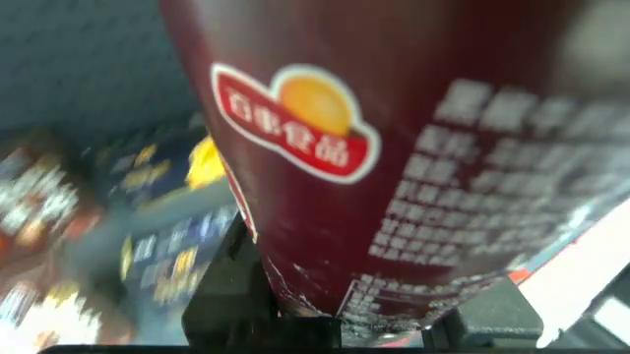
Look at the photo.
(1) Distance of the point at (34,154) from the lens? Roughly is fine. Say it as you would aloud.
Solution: thirty-five centimetres
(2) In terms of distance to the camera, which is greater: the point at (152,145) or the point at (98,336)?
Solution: the point at (152,145)
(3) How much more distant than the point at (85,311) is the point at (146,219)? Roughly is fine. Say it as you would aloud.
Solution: nineteen centimetres
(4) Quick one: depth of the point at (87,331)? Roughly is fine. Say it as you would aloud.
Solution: twenty-eight centimetres
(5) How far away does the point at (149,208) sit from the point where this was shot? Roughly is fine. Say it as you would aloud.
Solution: forty-seven centimetres
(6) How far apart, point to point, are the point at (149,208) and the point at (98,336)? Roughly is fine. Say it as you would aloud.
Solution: twenty-one centimetres
